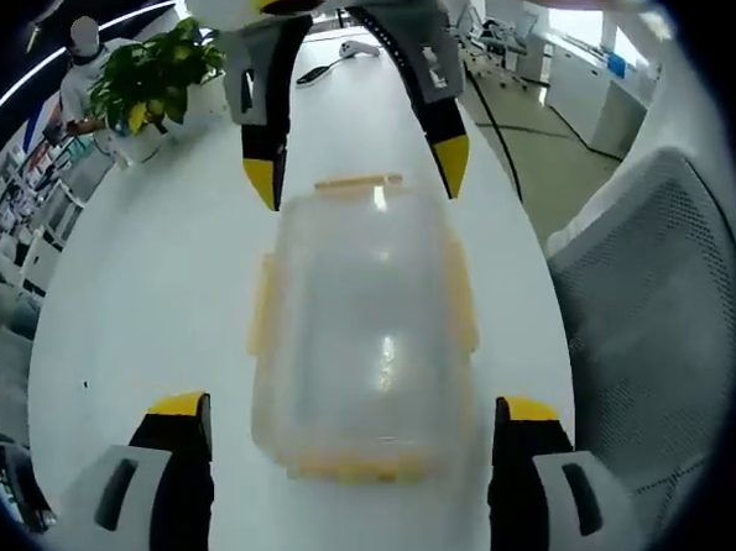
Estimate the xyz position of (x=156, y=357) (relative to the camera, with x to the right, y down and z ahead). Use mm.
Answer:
(-226, 89, 203)

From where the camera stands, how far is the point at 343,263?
0.230 metres

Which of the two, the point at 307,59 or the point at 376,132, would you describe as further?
the point at 307,59

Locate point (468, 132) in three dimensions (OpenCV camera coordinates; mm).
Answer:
(145, -202, 314)

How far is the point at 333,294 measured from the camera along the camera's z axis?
0.217m

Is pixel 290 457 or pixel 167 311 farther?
pixel 167 311

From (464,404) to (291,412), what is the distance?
0.128 metres

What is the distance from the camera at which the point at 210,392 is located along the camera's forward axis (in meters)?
0.184

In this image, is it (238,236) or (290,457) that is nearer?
(290,457)

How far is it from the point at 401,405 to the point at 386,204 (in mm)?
188

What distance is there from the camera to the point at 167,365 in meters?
0.199

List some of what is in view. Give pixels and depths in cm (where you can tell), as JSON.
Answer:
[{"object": "potted plant", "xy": [151, 77]}, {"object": "mesh chair", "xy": [656, 318]}, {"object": "white table", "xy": [149, 293], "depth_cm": 24.6}, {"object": "food container", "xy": [359, 330], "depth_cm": 20.0}]

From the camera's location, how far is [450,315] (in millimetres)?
197

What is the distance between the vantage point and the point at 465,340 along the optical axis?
0.611 ft

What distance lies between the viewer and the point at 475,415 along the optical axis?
15.8 centimetres

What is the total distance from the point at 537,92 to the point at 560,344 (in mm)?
3536

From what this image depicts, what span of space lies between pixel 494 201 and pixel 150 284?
0.425 m

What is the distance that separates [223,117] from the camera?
0.456 m
